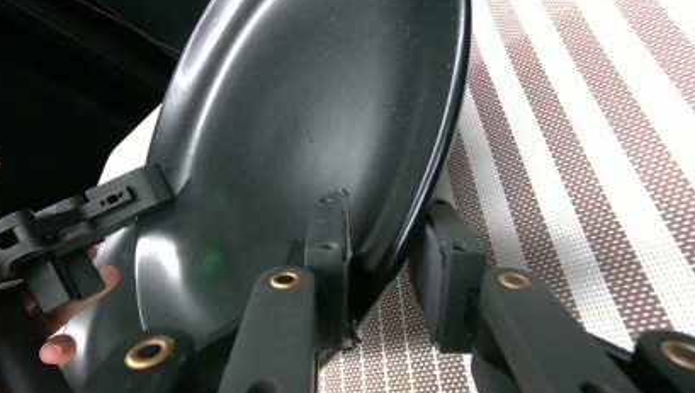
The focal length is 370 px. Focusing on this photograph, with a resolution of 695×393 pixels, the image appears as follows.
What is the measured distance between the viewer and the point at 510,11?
0.197m

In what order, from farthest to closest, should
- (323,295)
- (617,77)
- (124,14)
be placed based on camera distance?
(124,14) → (617,77) → (323,295)

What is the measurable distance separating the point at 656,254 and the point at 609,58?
0.276 feet

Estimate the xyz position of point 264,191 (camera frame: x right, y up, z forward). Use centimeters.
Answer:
(-4.1, 0.2, 18.3)

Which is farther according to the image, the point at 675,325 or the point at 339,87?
the point at 339,87

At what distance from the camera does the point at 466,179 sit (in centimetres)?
17.6

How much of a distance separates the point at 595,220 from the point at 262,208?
14.0 cm

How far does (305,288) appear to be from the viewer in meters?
0.067

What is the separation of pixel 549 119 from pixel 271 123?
133 mm

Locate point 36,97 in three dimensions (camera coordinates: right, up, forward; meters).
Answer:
(-1.129, 0.358, 1.332)

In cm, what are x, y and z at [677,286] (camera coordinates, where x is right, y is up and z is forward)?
(10.2, -2.8, 11.3)

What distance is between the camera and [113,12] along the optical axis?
1390mm

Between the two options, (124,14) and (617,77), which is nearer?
(617,77)

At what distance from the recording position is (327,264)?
7.3cm

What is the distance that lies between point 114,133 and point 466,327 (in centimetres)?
179.5

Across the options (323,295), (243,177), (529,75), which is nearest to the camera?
(323,295)

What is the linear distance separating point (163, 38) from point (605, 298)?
1.759m

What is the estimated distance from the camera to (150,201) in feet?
0.699

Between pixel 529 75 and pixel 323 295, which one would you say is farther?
pixel 529 75

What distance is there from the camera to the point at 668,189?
124 mm

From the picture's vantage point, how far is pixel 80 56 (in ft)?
4.604

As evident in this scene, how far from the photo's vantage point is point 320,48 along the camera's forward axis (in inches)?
6.88

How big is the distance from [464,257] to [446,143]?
2.3 centimetres
